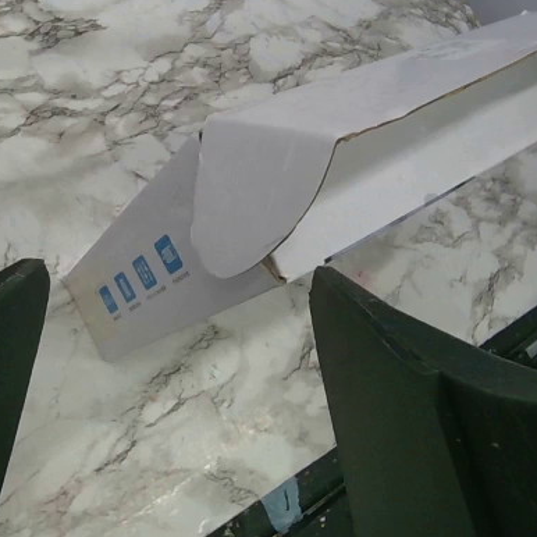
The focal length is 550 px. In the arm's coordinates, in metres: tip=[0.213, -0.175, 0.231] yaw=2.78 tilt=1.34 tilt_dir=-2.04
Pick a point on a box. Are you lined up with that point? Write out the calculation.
Box: pixel (291, 177)
Where the gripper would land, going straight down: (33, 384)
Gap right in the picture ≈ 0.034 m
Gap up in the picture ≈ 0.034 m
Picture right, in the arm's axes = (cos(yaw), sin(yaw)) = (cos(2.78), sin(2.78)) = (-0.935, 0.354)
Picture up, in the arm's axes = (-sin(yaw), cos(yaw)) = (-0.354, -0.935)
Move = gap right · picture right + gap up · picture up = 0.034 · (-0.935, 0.354) + 0.034 · (-0.354, -0.935) = (-0.044, -0.020) m
New position = tip + move = (0.213, -0.175) + (-0.044, -0.020) = (0.169, -0.195) m
Length of the move = √((-0.044)² + (-0.020)²) = 0.048 m
Lined up (within 0.02 m)? 0.048 ≥ 0.02, so no
